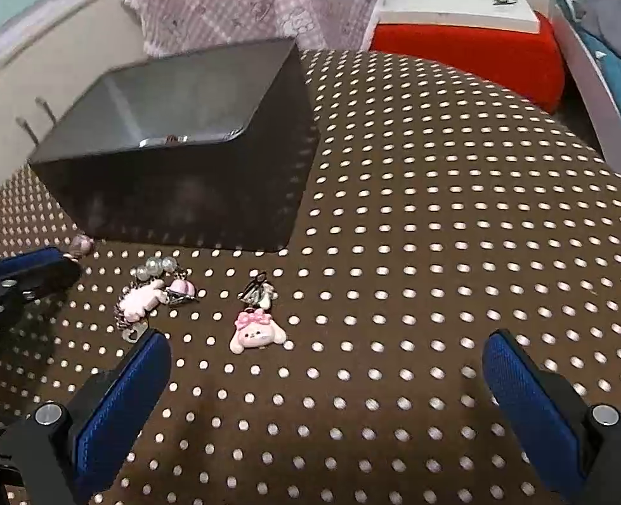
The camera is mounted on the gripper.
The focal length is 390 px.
Question: Out of the spot at (229, 108) and the spot at (397, 363), which one is the farther away?
A: the spot at (229, 108)
B: the spot at (397, 363)
Answer: A

Question: From this vantage point, how far off is the spot at (509, 417)?
A: 89mm
B: 46mm
Answer: A

Question: Please tell me the depth of the spot at (259, 88) as seen from the camera.
A: 103mm
B: 456mm
C: 216mm
D: 960mm
Answer: C

Question: What's the camera's distance to the spot at (14, 36)?
A: 903mm
B: 422mm
C: 617mm
Answer: C

